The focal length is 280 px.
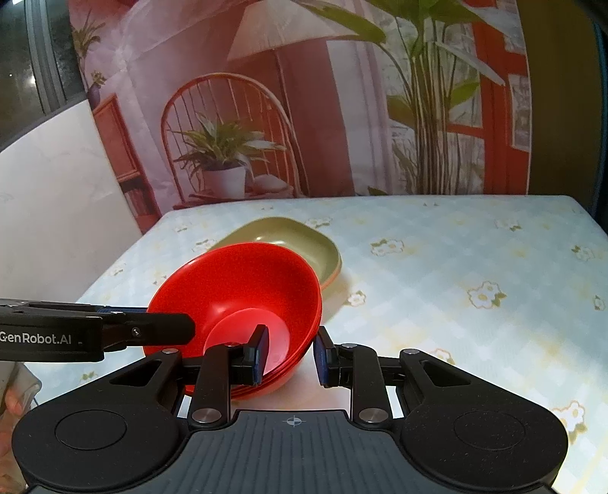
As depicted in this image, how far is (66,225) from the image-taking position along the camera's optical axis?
885mm

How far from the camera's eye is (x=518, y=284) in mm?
243

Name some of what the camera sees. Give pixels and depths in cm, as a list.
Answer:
- tablecloth (456, 266): 29.7 cm
- white wall (57, 209): 83.6 cm
- red bowls (243, 281): 19.9 cm

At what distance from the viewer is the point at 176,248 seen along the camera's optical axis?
1.671ft

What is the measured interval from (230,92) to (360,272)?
505 mm

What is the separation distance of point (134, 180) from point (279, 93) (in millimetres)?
616

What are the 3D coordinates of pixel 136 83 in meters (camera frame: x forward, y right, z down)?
(0.599, -0.442, -0.521)

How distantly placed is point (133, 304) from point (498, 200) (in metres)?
0.638

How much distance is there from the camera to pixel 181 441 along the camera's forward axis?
0.048m

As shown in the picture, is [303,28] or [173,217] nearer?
[303,28]

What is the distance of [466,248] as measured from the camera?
0.317 metres

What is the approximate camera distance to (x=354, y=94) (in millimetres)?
465

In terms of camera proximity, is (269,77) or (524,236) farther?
(269,77)

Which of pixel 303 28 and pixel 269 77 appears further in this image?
pixel 269 77

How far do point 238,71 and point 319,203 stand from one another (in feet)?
1.150

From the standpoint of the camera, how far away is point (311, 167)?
60.9 cm

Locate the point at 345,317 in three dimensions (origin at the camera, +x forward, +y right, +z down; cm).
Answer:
(28.3, 5.5, 5.3)

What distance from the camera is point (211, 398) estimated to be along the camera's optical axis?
2.47 inches
